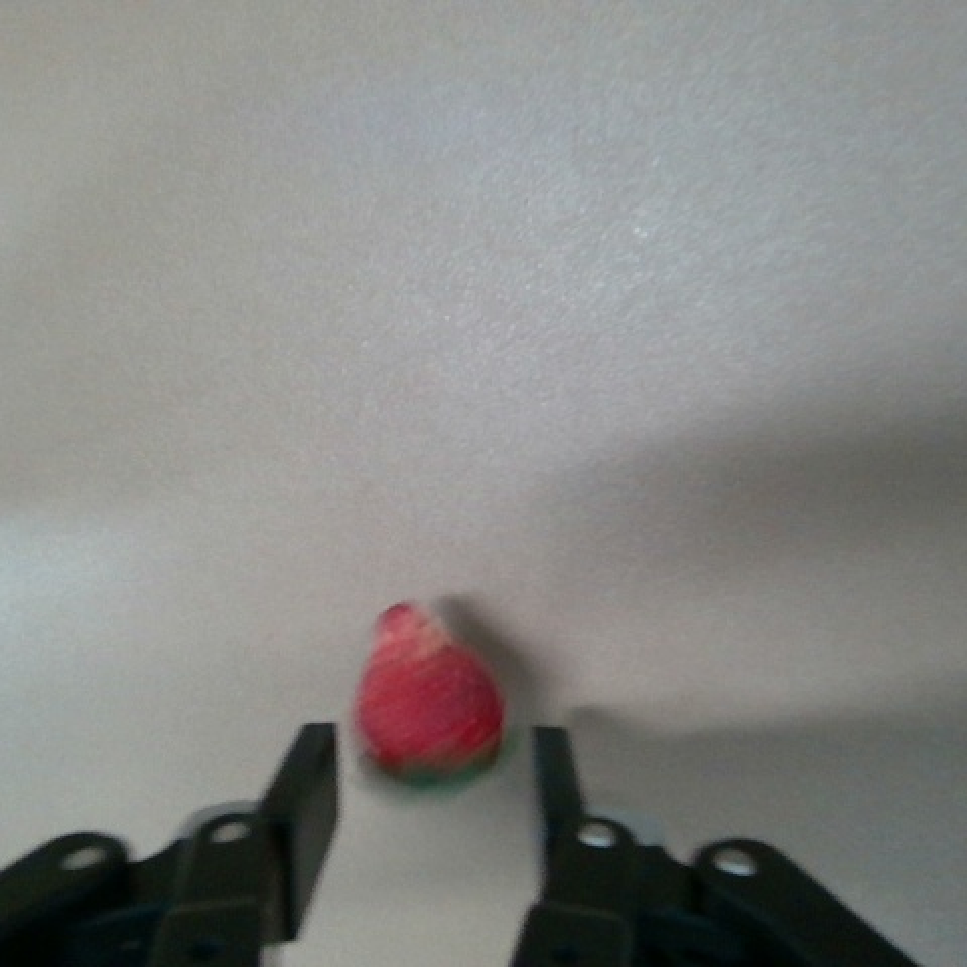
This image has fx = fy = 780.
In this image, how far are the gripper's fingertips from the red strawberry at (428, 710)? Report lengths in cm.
1.8

